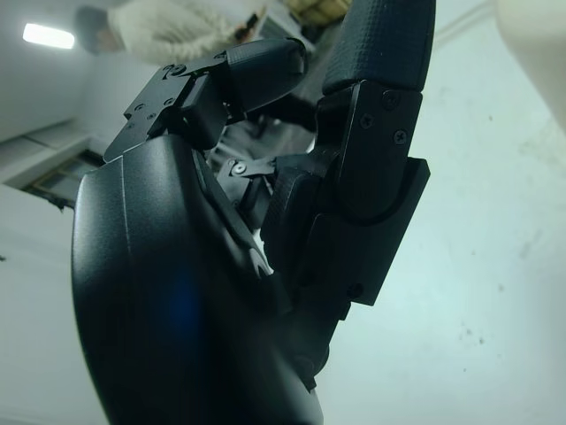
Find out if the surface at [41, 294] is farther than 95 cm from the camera Yes
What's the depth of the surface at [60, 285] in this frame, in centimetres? It's roughly 181.8 cm from the lens.
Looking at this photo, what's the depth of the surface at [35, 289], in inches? Roughly 66.8 in from the viewpoint.
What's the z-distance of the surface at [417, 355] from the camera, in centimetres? Estimated at 22.0 cm.
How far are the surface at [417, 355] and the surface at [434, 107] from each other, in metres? About 0.277 m.
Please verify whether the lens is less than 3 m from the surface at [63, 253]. Yes
